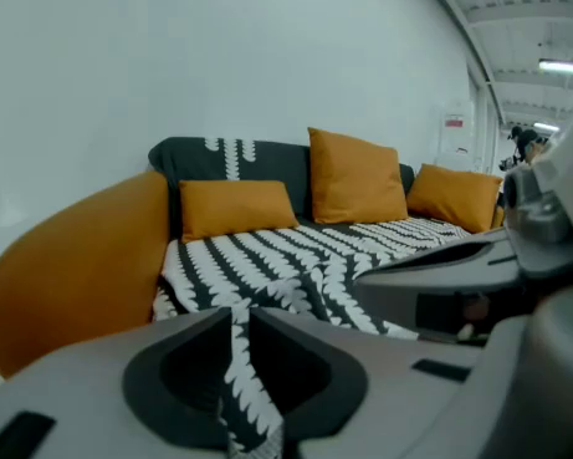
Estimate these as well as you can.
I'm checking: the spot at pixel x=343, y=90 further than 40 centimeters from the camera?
Yes.
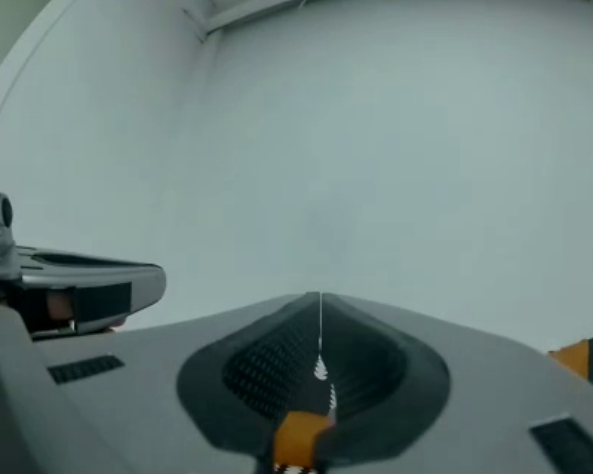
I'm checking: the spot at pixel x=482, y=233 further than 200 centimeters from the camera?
No.
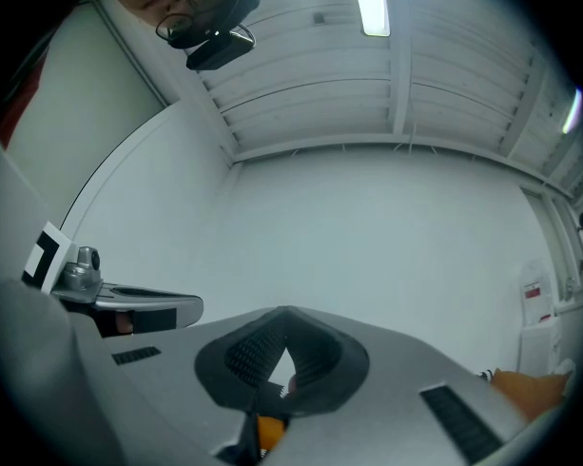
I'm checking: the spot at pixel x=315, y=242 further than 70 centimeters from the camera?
Yes.
